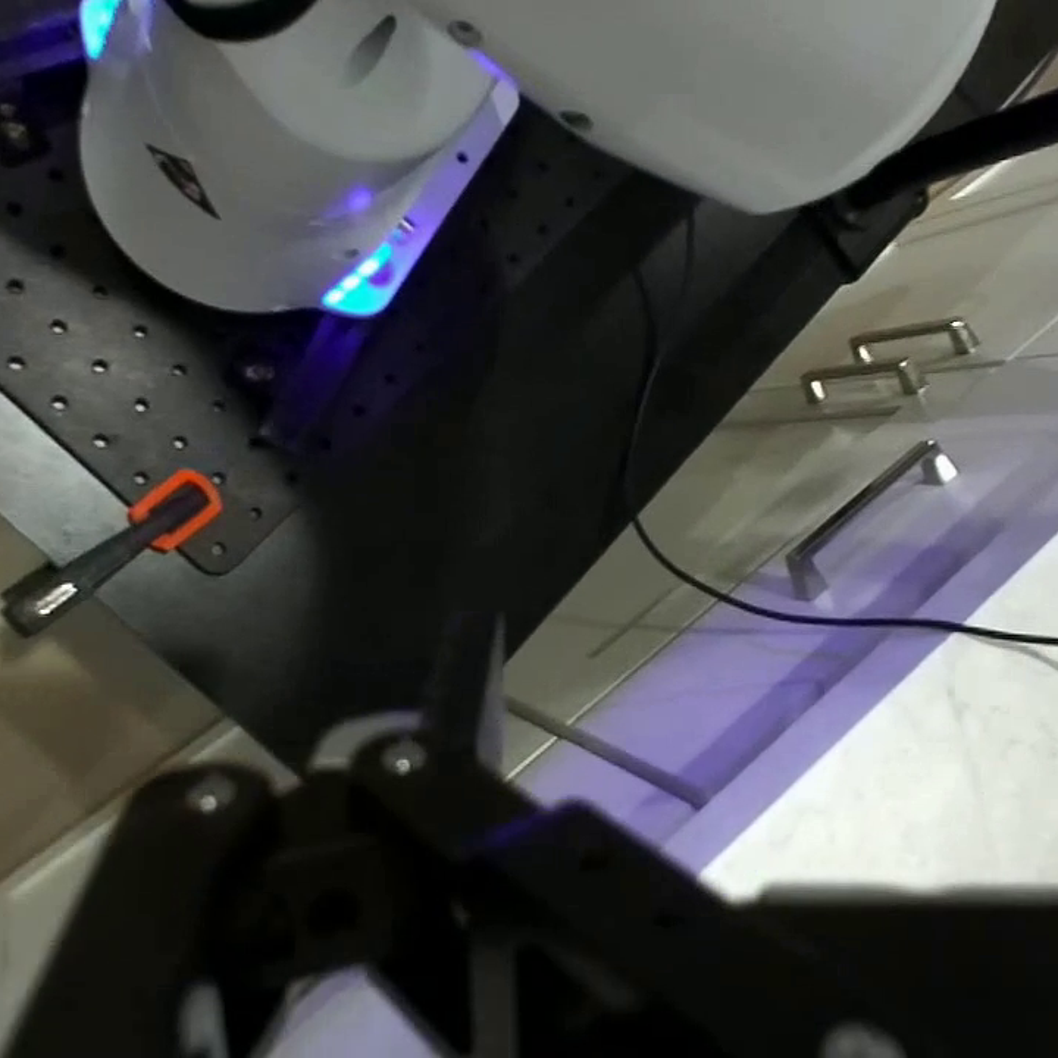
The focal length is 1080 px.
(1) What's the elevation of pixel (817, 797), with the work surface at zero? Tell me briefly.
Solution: Relative to the work surface, the height of pixel (817, 797) is 0.188 meters.
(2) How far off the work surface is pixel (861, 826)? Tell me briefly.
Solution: Relative to the work surface, the height of pixel (861, 826) is 0.188 meters.
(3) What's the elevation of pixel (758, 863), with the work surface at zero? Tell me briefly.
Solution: Relative to the work surface, the height of pixel (758, 863) is 0.189 meters.
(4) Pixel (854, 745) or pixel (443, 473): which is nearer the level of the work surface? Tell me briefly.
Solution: The one that's lower is pixel (443, 473).
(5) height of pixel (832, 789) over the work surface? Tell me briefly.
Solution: Measured up from the work surface, pixel (832, 789) is at 0.189 meters.
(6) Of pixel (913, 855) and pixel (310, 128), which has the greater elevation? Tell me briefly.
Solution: Of pixel (913, 855) and pixel (310, 128), pixel (310, 128) is higher.
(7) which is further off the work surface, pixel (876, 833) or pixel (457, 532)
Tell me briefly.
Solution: Of pixel (876, 833) and pixel (457, 532), pixel (876, 833) is higher.
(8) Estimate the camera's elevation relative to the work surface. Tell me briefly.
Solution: The camera is 0.585 meters above the work surface.
